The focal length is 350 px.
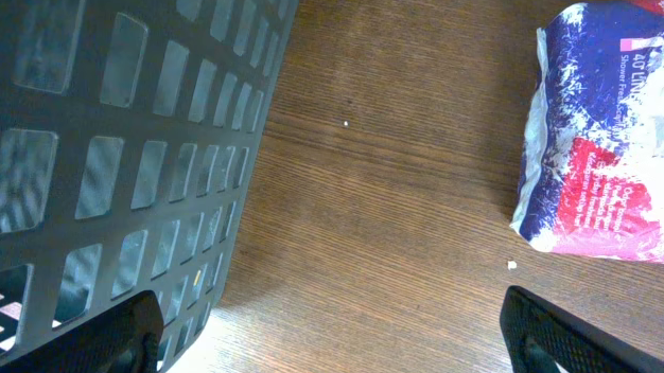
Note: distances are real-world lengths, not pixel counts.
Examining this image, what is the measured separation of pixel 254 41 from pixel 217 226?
0.113 m

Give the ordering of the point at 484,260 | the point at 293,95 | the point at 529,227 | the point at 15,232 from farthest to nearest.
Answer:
the point at 293,95 > the point at 484,260 > the point at 529,227 > the point at 15,232

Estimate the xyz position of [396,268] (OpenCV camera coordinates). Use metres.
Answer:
(0.048, 0.061, 0.255)

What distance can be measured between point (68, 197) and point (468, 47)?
9.54 inches

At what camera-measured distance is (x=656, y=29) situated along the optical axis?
6.51 inches

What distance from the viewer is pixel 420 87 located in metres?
0.247

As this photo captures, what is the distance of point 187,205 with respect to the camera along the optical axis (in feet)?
0.555

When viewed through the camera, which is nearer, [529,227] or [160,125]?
[160,125]

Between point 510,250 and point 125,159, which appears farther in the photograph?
point 510,250

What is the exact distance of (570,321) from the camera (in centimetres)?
7.4

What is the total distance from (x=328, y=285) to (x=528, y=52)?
21.9 cm

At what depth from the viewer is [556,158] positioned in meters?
0.182

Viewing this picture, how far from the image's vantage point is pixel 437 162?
24.6 centimetres

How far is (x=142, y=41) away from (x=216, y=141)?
0.249 feet

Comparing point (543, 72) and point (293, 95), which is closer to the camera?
point (543, 72)

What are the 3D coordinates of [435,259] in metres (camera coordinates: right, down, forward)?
(0.075, 0.053, 0.249)

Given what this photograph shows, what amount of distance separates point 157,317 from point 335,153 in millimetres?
186

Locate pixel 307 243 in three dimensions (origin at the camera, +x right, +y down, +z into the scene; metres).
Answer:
(-0.019, 0.044, 0.270)

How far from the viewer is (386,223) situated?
25.6 cm

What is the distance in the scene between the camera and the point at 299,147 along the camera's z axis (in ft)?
0.881

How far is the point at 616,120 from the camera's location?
167 millimetres

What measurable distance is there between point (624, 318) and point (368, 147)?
0.204 metres

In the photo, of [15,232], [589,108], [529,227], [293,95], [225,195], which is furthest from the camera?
[293,95]
